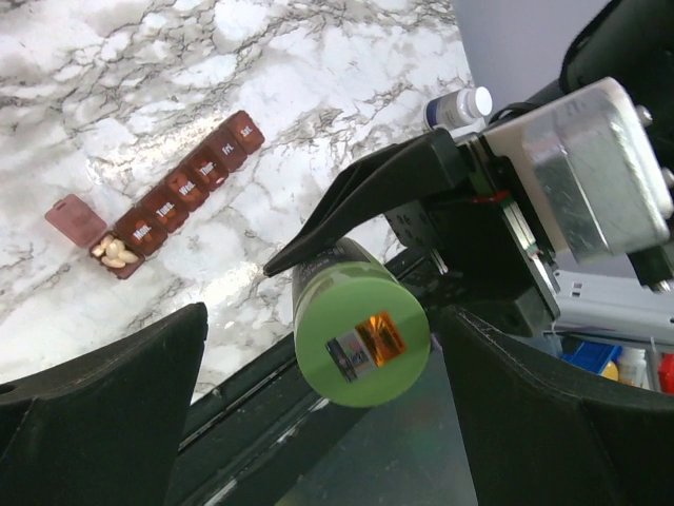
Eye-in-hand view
the pill bottle at (361, 327) fingertip range - 0.6 inches
